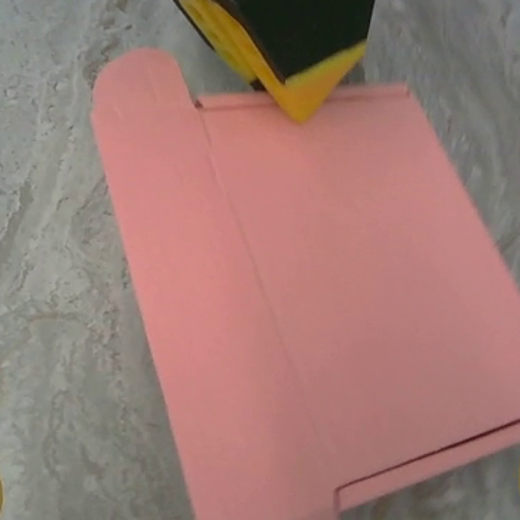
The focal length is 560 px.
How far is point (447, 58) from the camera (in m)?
0.341
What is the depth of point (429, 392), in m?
0.180
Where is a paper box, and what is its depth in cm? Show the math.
Location: (337, 290)
Opposite edges: (170, 56), (398, 488)
Size in pixels = √((398 − 170)² + (488 − 56)²) = 488 px
True size ≈ 16.8 cm
Depth = focal length × true size / size in pixels = 560 × 16.8 / 488 = 19.3 cm
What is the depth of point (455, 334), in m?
0.194
